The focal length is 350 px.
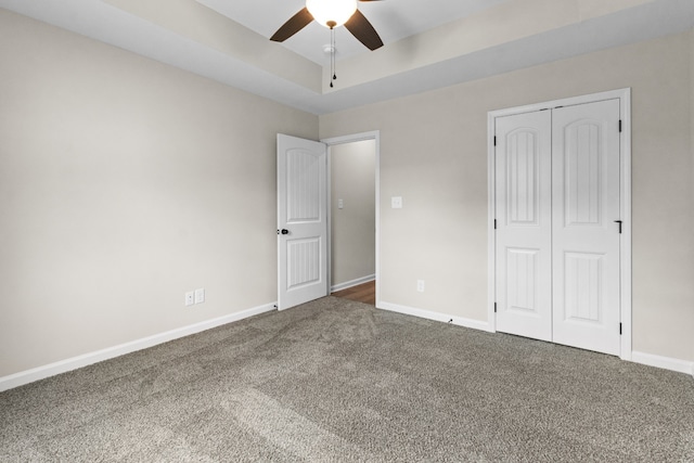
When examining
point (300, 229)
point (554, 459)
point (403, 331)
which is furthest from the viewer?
point (300, 229)

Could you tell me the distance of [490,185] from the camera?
315 cm

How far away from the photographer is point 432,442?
165 centimetres

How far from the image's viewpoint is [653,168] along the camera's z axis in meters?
2.45

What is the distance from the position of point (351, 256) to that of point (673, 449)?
3.84 meters

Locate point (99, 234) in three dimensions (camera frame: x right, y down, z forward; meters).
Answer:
(-1.82, 0.02, 2.55)

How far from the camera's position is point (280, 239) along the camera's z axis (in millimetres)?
3830

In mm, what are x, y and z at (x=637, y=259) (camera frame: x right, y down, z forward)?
(2115, 206, 2529)

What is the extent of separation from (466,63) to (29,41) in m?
3.09

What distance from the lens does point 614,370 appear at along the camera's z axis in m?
2.41

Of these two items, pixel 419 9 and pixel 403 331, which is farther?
pixel 403 331

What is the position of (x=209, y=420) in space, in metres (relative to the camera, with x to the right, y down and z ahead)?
(-0.73, 1.00, 1.84)

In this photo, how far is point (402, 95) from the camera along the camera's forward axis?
12.0ft

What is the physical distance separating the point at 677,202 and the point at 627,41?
1.19 meters

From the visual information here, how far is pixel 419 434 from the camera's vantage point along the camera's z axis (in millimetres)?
1719

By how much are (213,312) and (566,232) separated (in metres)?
3.19

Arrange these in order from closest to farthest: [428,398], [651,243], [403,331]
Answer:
1. [428,398]
2. [651,243]
3. [403,331]

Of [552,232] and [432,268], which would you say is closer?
[552,232]

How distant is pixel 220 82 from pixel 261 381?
106 inches

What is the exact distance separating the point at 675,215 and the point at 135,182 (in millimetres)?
3960

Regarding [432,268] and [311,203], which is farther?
[311,203]

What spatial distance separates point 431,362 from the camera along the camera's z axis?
100 inches

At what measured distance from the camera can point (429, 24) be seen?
277 cm
